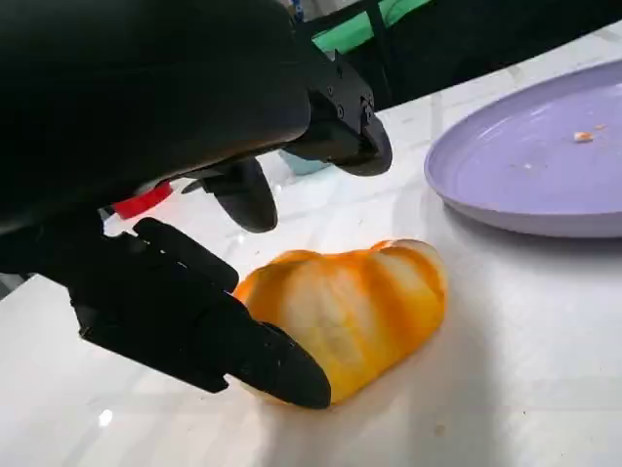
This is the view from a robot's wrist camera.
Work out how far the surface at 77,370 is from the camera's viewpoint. About 27.5 centimetres from the camera.
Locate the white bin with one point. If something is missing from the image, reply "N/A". N/A
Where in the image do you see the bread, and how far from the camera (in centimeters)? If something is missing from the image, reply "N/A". 351,307, 14.5 centimetres
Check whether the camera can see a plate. Yes
